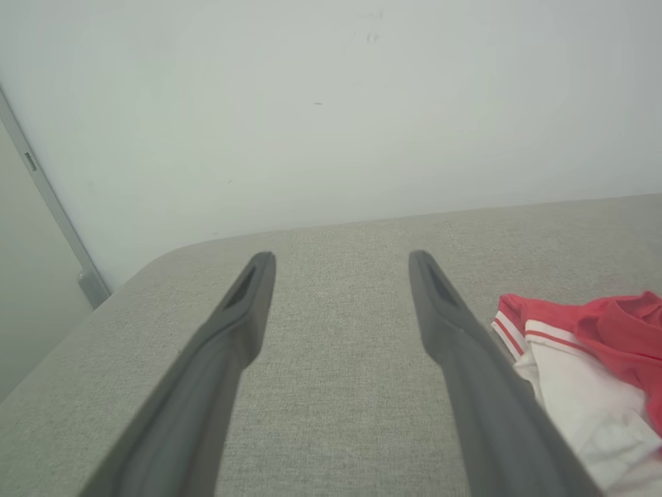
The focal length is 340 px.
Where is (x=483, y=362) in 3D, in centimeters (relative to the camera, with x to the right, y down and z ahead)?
(3.1, 2.3, 6.6)

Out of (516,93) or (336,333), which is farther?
(516,93)

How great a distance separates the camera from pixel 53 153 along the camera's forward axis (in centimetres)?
70.7

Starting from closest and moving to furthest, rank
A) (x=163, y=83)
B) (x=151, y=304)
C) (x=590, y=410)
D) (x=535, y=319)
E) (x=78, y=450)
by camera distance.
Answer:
1. (x=590, y=410)
2. (x=535, y=319)
3. (x=78, y=450)
4. (x=151, y=304)
5. (x=163, y=83)

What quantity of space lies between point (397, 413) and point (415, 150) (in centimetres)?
49.0

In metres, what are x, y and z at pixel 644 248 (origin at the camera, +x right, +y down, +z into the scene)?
(0.315, 0.000, 0.307)

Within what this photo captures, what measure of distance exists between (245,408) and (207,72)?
0.562 m

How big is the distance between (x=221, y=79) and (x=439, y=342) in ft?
2.098

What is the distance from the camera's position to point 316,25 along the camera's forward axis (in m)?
0.529

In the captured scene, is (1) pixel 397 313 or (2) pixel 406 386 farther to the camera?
(1) pixel 397 313

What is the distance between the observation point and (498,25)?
488mm

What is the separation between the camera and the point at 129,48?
1.918 feet

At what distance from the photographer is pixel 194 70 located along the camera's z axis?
1.932 ft

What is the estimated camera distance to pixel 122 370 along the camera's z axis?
316 mm

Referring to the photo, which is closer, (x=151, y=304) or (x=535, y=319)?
(x=535, y=319)

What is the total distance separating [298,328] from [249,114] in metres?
0.453

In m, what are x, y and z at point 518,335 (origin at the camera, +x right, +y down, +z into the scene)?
(0.137, 0.064, 0.235)

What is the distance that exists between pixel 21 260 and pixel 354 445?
2.583ft

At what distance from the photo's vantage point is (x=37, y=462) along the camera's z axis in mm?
252

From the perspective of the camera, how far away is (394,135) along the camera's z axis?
59.5 cm

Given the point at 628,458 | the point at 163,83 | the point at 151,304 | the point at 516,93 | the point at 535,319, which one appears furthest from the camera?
the point at 163,83

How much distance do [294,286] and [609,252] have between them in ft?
1.069

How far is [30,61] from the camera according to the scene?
61.6 cm
